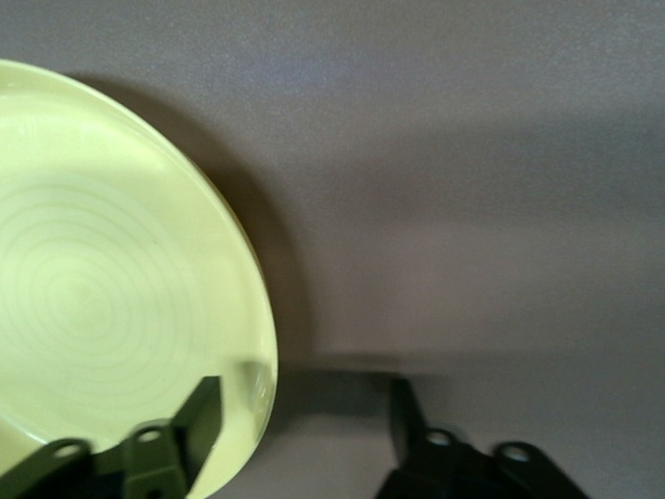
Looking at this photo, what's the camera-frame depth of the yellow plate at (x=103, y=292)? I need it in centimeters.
15.7 centimeters
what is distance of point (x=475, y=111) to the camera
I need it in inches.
4.7 inches
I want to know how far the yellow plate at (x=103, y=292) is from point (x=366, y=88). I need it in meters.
0.125 meters
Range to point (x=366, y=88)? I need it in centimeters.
12.2 centimeters
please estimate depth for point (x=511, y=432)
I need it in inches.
5.9 inches
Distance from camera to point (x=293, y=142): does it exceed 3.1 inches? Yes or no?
yes
